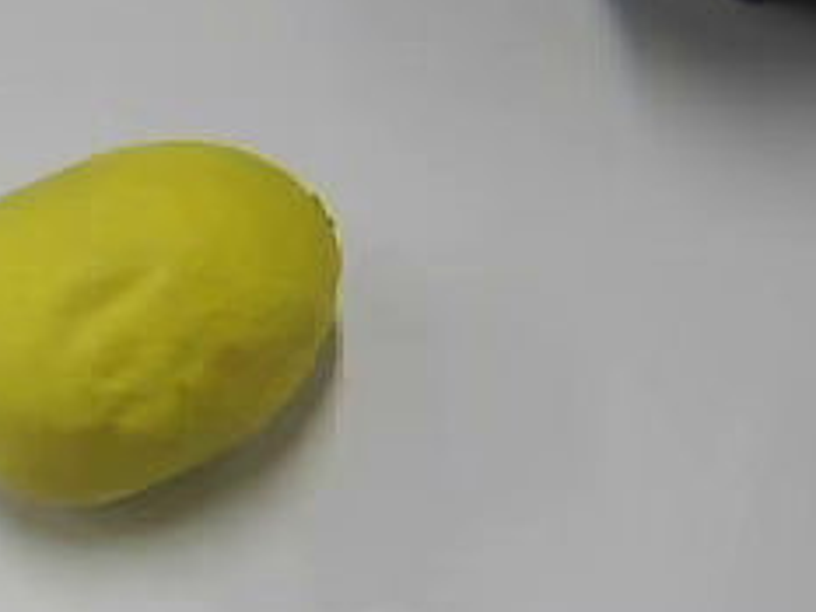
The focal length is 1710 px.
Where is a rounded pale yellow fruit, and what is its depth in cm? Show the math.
Pixel: (127, 312)
Edge pixels: (66, 172), (193, 464)
Size in pixels = √((193 - 66)² + (464 - 172)²) = 318 px
True size ≈ 5.9 cm
Distance from the camera = focal length × true size / size in pixels = 1710 × 5.9 / 318 = 31.7 cm
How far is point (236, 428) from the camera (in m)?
0.32
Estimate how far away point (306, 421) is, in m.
0.36
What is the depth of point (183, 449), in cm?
31.9
